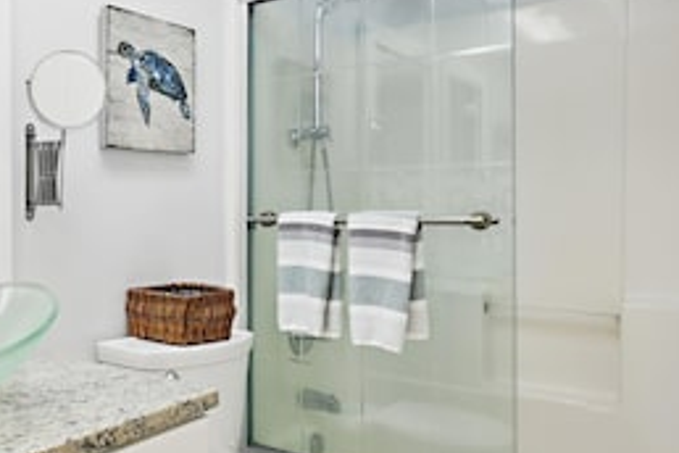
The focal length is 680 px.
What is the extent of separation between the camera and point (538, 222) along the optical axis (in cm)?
260

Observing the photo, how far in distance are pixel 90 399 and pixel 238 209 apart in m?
1.20

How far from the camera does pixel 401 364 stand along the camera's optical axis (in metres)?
2.07

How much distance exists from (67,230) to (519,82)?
5.63 feet

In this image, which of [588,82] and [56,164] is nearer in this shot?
[56,164]

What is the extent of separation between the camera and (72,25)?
1.56 metres

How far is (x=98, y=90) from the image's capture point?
5.08 ft

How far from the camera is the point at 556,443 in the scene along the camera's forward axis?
252 centimetres

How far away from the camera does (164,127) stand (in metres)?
1.86

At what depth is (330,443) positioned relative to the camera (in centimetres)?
212

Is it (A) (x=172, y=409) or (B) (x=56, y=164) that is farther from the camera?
(B) (x=56, y=164)

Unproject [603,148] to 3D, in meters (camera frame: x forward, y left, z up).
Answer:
(2.53, -0.81, 0.26)

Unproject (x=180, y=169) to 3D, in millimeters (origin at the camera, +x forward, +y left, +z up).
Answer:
(1958, 481, 167)

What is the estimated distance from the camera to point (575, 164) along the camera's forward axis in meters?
2.56

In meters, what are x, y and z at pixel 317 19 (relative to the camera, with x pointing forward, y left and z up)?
(2.13, 0.09, 0.63)

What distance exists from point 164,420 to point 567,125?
1952mm

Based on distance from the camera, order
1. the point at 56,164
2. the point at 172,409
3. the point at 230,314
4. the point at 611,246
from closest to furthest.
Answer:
the point at 172,409
the point at 56,164
the point at 230,314
the point at 611,246

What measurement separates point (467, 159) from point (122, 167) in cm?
92

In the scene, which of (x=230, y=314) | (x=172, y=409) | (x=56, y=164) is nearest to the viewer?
(x=172, y=409)

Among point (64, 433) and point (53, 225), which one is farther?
point (53, 225)

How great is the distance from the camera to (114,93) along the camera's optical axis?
1.69m

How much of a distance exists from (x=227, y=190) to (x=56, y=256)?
0.73m

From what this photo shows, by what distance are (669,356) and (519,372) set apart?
0.43 meters
